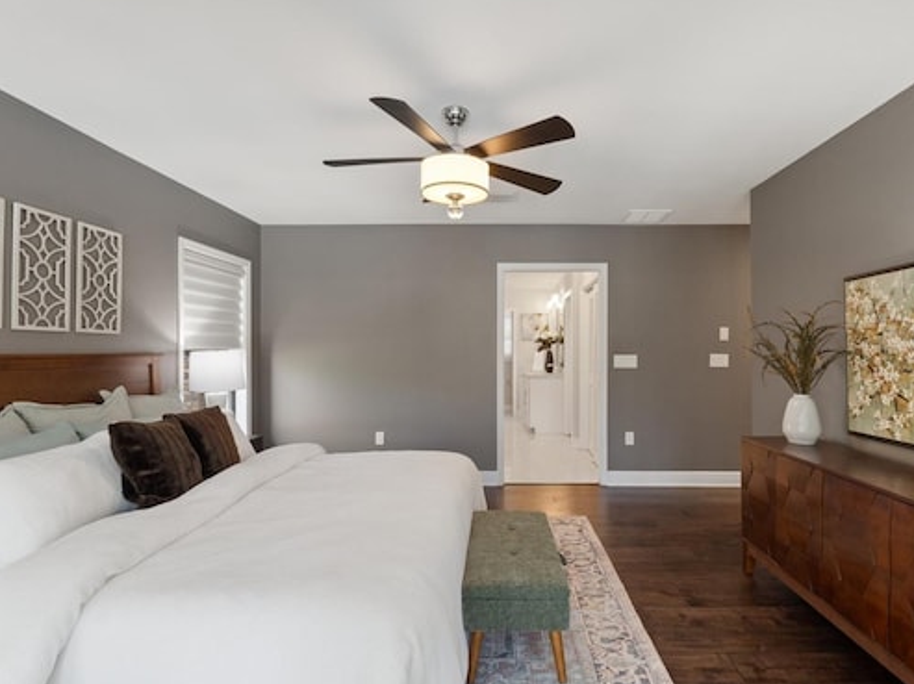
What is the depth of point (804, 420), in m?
2.789
